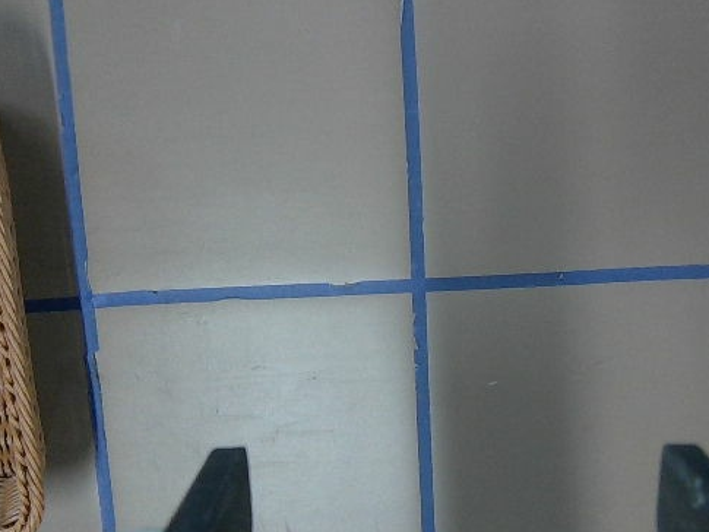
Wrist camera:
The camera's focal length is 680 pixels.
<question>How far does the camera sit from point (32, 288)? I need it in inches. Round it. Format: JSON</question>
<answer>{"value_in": 20}</answer>
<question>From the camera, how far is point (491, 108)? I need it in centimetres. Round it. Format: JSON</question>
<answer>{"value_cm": 47}</answer>
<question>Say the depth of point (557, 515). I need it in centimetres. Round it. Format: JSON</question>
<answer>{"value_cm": 48}</answer>
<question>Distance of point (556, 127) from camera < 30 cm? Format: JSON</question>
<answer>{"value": false}</answer>
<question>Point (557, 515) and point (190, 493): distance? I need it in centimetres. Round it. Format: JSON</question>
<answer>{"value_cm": 43}</answer>
